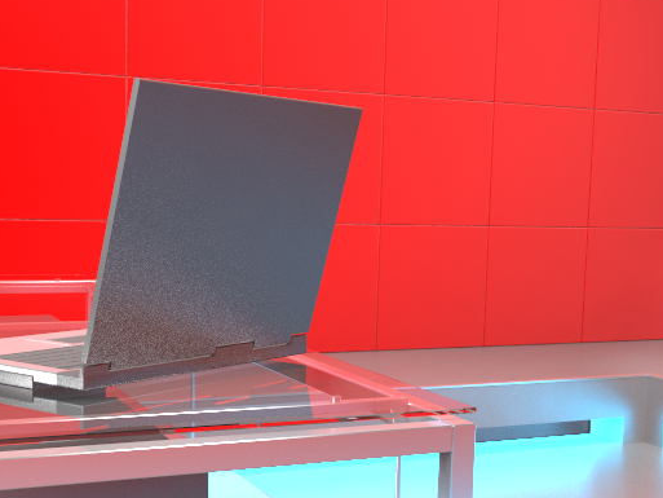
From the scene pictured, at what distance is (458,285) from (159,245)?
12.0 ft

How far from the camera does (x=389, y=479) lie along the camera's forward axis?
3.50 m

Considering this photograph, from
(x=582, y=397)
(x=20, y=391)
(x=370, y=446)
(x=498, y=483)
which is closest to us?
(x=370, y=446)

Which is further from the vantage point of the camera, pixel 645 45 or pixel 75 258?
pixel 645 45

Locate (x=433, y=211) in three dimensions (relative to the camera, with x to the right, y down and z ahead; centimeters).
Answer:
(41, -15, 460)

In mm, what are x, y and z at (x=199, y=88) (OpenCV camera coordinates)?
(-119, -144, 1056)

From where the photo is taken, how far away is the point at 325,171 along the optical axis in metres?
1.25

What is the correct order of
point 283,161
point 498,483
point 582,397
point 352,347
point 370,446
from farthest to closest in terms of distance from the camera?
point 352,347
point 582,397
point 498,483
point 283,161
point 370,446

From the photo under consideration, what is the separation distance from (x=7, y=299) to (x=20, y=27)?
2.23 metres

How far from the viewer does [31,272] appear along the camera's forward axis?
3.97m

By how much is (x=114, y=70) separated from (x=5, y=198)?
1.90ft

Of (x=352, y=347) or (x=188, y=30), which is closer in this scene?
(x=188, y=30)

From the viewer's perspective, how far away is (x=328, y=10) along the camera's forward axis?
14.3 feet

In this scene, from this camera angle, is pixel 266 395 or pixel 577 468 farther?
pixel 577 468

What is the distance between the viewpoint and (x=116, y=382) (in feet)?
3.55

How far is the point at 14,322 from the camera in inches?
62.8

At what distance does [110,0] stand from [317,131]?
301cm

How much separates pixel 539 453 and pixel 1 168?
2064 millimetres

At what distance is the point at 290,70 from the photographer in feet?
14.2

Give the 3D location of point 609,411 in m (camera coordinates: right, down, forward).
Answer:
(0.99, 0.58, 4.03)

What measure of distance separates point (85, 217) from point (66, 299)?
2.16 m

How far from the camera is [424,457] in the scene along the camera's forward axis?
3801mm

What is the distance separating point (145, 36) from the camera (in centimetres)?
410
